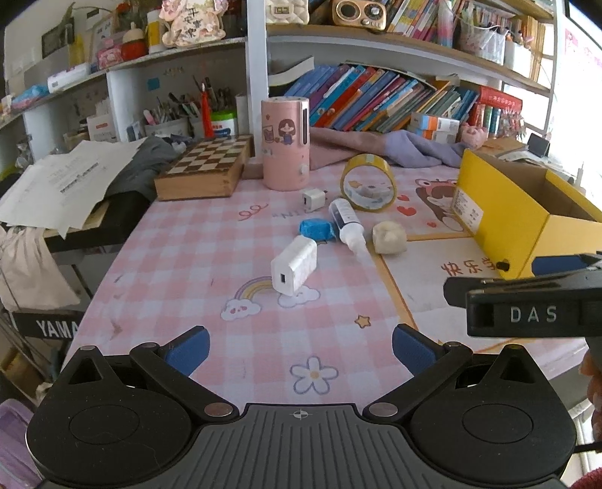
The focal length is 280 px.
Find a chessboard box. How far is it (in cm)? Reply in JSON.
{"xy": [210, 170], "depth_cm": 46.4}
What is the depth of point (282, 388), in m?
0.219
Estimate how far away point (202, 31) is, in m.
0.446
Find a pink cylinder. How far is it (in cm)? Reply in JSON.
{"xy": [285, 116], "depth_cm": 41.5}
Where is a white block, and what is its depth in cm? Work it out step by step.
Pixel: (295, 263)
Opposite edges: (274, 289), (313, 240)
Apparent span = sqrt((313 - 274)^2 + (289 - 240)^2) = 63 px
True span: about 6.7 cm
Depth = focal length * true span / apparent span = 280 * 6.7 / 63 = 29.8 cm
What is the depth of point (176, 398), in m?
0.064
